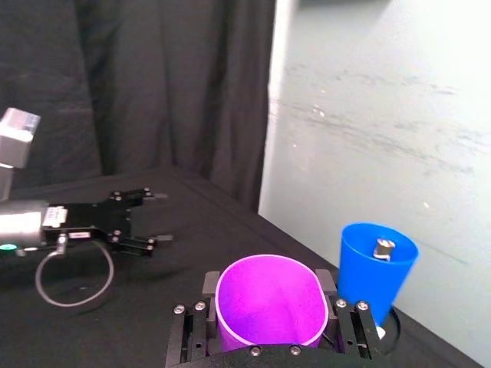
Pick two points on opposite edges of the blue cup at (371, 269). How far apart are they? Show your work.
Physical span ≈ 5.4 cm
Edge pixels: (341, 254), (401, 285)
Apparent span = √((401 − 341)² + (285 − 254)²) = 68 px
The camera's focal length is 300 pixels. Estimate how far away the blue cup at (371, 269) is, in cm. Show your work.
Distance = focal length × physical span / apparent span = 300 × 5.4 / 68 = 23.8 cm
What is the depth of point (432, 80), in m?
0.598
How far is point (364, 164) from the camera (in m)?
0.756
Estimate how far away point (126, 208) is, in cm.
40.7
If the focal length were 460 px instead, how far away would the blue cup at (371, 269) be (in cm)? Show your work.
Distance = focal length × physical span / apparent span = 460 × 5.4 / 68 = 36.5 cm
